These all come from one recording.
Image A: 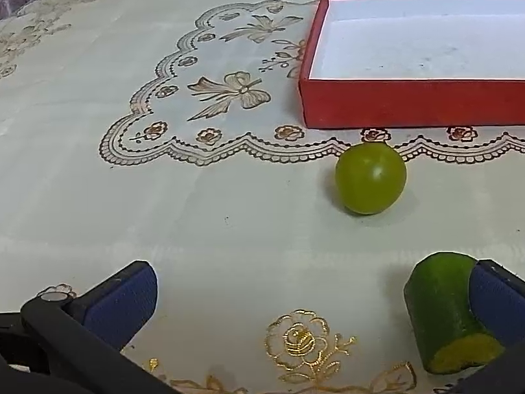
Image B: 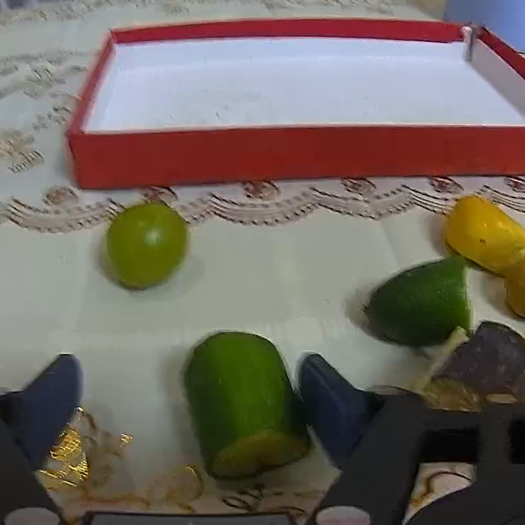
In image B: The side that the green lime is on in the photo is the left.
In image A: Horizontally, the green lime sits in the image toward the right.
